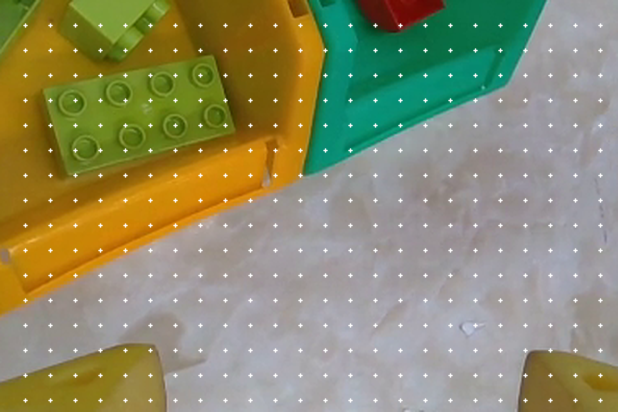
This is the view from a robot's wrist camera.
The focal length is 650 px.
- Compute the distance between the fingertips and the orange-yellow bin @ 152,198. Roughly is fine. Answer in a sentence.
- The separation between the fingertips and the orange-yellow bin @ 152,198 measures 13 cm.
